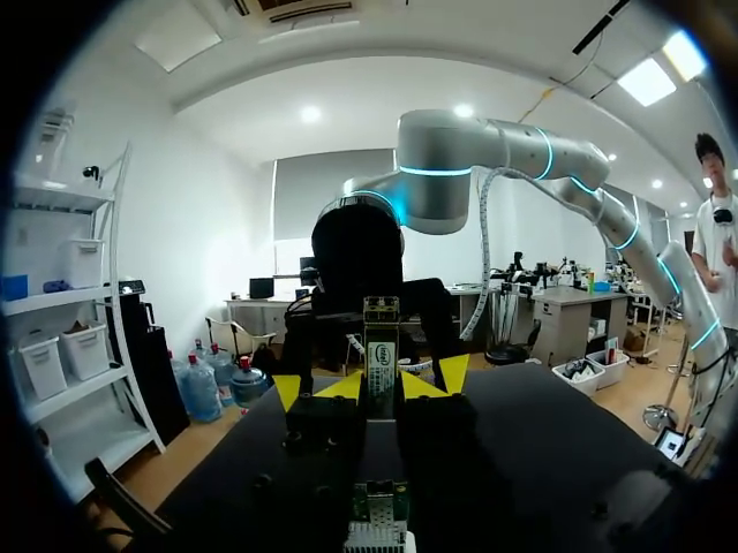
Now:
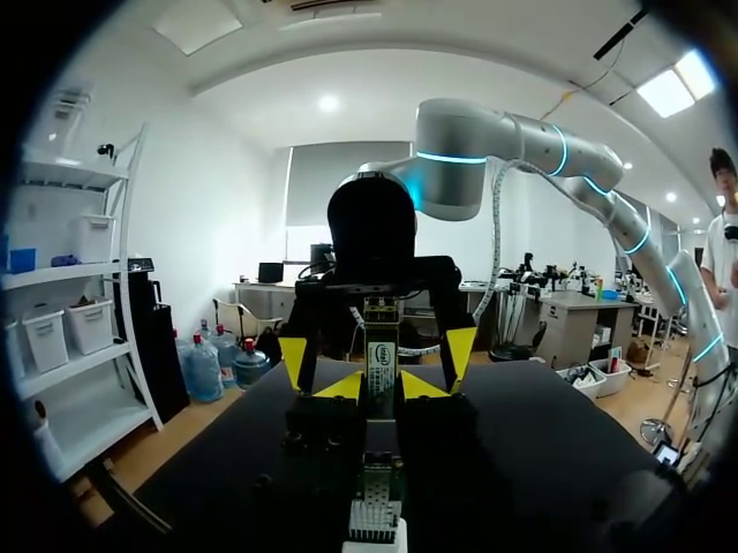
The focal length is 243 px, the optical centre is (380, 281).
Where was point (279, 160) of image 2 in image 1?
[264, 174]
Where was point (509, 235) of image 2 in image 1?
[497, 237]
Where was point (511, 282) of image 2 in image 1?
[502, 282]
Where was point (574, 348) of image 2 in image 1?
[570, 343]
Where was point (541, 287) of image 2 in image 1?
[532, 285]
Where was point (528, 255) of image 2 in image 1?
[518, 254]
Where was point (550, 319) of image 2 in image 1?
[544, 317]
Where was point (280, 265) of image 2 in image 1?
[271, 280]
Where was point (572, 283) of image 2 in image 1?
[563, 279]
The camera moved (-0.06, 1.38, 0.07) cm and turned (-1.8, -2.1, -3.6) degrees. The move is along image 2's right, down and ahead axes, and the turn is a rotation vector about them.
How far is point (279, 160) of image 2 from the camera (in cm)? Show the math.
Match in image 1: (264, 174)
Lens distortion: too large to triangulate
Estimated depth ≈ 294.1 cm
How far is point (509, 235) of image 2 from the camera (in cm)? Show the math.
Match in image 1: (497, 237)
Lens distortion: too large to triangulate
Estimated depth ≈ 271.9 cm
